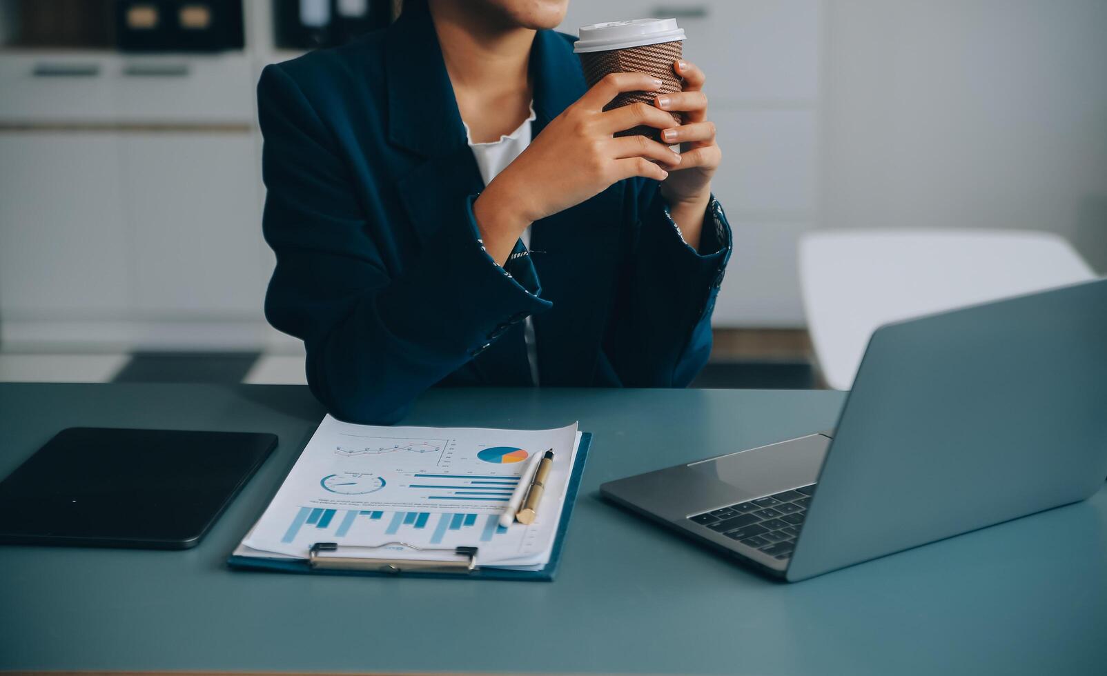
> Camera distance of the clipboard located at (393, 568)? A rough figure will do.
Roughly 1112 mm.
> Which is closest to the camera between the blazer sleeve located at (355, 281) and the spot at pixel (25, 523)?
The spot at pixel (25, 523), it seems.
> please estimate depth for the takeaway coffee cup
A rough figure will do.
The camera is 1277 mm from the takeaway coffee cup.
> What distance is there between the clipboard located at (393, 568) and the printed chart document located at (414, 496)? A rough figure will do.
Roughly 102 mm.
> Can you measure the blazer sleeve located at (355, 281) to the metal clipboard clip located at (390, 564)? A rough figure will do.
About 413 mm apart.
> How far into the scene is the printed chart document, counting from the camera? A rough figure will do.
Looks like 1206 mm.
